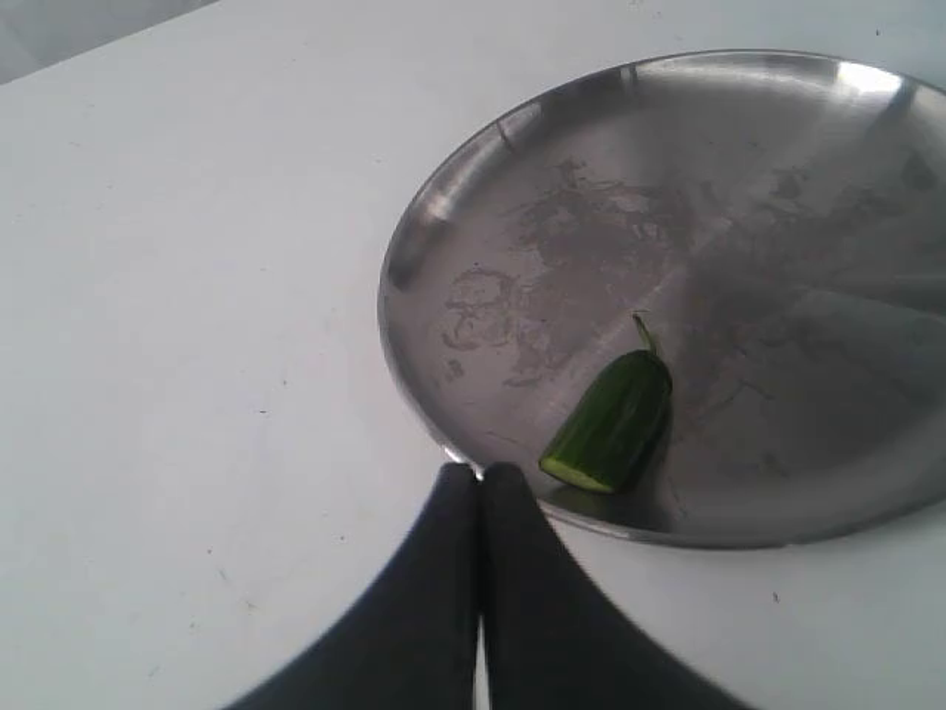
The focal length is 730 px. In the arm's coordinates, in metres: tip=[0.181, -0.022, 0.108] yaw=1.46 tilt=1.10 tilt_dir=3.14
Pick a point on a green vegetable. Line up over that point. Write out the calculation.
Green vegetable: pixel (593, 454)
Spot straight below the gripper: (557, 695)
Gap right in the image ≈ 0.018 m
Gap up in the image ≈ 0.052 m
Image right, in the arm's axes = (cos(yaw), sin(yaw)) = (cos(1.46), sin(1.46)) = (0.111, 0.994)
Image up, in the arm's axes = (-sin(yaw), cos(yaw)) = (-0.994, 0.111)
Move = gap right · image right + gap up · image up = 0.018 · (0.111, 0.994) + 0.052 · (-0.994, 0.111) = (-0.050, 0.024) m
New position = tip + move = (0.181, -0.022) + (-0.050, 0.024) = (0.131, 0.002) m
Distance to move = √((-0.050)² + 0.024²) = 0.055 m
Lined up before the move (within 0.02 m)? 0.055 ≥ 0.02, so no
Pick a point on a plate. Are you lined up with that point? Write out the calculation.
Plate: pixel (750, 198)
Spot straight below the gripper: (557, 695)
Gap right in the image ≈ 0.095 m
Gap up in the image ≈ 0.182 m
Image right, in the arm's axes = (cos(yaw), sin(yaw)) = (cos(1.46), sin(1.46)) = (0.111, 0.994)
Image up, in the arm's axes = (-sin(yaw), cos(yaw)) = (-0.994, 0.111)
Move = gap right · image right + gap up · image up = 0.095 · (0.111, 0.994) + 0.182 · (-0.994, 0.111) = (-0.170, 0.115) m
New position = tip + move = (0.181, -0.022) + (-0.170, 0.115) = (0.011, 0.093) m
Distance to move = √((-0.170)² + 0.115²) = 0.205 m
Lined up (within 0.02 m)? 0.205 ≥ 0.02, so no
